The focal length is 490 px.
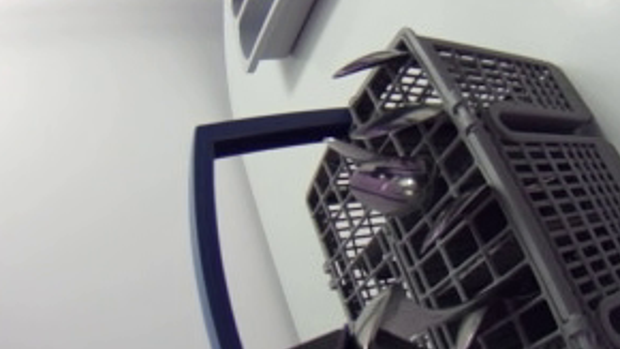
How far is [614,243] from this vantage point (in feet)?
0.587

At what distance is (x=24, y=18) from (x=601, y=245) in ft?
3.683

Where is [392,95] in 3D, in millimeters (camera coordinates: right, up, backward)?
(39, 39, -229)

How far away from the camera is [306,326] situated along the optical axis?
633 millimetres

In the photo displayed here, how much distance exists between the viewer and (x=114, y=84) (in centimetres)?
87.3

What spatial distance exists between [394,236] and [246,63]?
0.436 m

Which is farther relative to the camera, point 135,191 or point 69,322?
point 135,191

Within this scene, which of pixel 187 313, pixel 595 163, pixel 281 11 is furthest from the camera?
pixel 187 313

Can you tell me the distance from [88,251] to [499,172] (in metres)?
0.638

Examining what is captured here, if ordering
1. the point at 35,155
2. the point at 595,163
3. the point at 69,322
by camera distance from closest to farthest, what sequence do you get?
the point at 595,163, the point at 69,322, the point at 35,155

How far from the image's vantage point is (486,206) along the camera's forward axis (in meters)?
0.178

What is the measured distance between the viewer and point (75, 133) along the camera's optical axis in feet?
2.551

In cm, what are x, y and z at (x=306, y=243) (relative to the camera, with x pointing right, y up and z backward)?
(-0.5, -8.7, -61.4)

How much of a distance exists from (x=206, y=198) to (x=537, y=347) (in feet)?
0.485

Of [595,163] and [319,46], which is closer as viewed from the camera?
[595,163]

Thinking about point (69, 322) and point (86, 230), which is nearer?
point (69, 322)

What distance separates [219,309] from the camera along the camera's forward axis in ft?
0.583

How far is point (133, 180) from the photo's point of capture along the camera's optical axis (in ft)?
2.489

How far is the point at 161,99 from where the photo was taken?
0.886m

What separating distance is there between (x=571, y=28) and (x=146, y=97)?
780 mm

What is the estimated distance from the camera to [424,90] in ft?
0.695

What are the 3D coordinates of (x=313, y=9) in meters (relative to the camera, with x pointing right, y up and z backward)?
(0.001, 0.200, -0.564)

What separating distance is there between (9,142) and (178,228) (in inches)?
13.61
